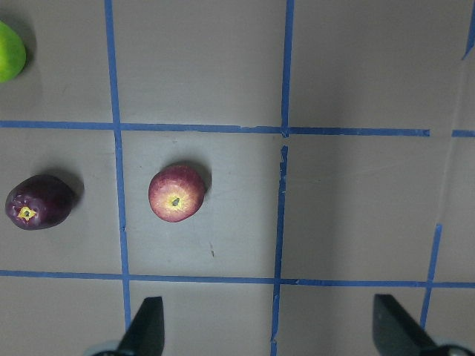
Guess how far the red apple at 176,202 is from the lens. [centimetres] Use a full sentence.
Relative to the camera, the red apple at 176,202 sits at a depth of 45 centimetres.
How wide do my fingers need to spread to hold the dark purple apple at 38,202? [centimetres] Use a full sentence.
The width across the dark purple apple at 38,202 works out to 8 centimetres.
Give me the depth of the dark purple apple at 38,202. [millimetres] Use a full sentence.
The dark purple apple at 38,202 has a depth from the camera of 442 millimetres.
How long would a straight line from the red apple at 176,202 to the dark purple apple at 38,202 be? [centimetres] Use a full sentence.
The Euclidean distance from the red apple at 176,202 to the dark purple apple at 38,202 measures 18 centimetres.
